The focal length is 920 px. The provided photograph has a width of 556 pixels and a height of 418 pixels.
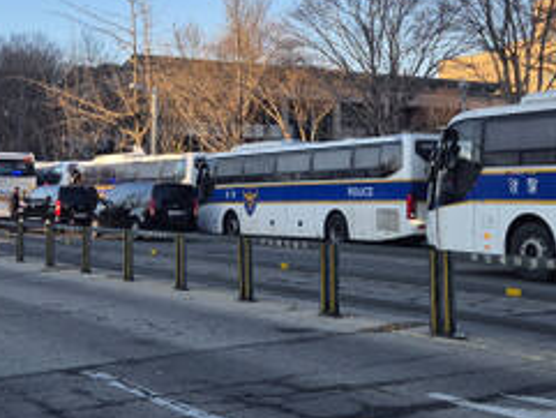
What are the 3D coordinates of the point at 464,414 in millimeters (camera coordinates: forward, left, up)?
(6863, -1358, -1478)

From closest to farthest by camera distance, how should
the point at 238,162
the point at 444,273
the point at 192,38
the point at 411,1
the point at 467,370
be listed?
the point at 467,370 < the point at 444,273 < the point at 238,162 < the point at 411,1 < the point at 192,38

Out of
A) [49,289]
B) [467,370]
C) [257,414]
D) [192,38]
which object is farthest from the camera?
[192,38]

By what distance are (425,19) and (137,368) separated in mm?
35563

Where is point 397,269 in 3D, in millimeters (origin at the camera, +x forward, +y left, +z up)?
(18380, -2373, -1162)

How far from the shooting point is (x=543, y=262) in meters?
9.55

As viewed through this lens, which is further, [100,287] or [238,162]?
[238,162]

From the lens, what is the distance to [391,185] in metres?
26.3

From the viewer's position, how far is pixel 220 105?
4929cm

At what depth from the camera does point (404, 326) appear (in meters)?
11.1

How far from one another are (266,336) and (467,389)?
3396mm

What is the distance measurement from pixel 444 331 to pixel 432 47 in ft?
111

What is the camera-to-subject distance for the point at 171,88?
48566mm

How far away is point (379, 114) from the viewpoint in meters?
44.2

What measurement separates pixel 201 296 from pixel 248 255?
1209mm

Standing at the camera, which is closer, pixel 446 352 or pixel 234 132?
pixel 446 352

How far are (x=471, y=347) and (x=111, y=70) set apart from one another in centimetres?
5263

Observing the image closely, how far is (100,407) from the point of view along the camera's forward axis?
7.28m

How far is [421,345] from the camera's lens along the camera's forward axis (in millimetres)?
9865

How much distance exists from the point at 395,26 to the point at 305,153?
15.4m

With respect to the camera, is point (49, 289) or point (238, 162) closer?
point (49, 289)

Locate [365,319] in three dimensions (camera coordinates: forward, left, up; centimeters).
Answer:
(1183, -111, -138)

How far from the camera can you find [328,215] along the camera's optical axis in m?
28.7
